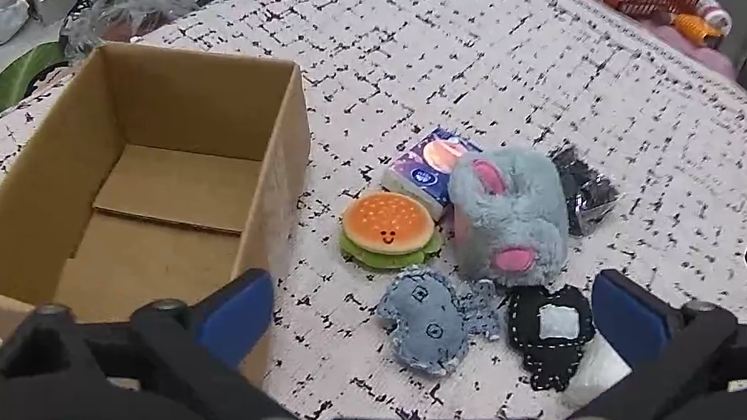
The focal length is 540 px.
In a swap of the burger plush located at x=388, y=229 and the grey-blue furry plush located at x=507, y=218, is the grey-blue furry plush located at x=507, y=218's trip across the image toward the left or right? left
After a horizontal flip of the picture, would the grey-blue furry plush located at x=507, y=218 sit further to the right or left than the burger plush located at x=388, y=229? left
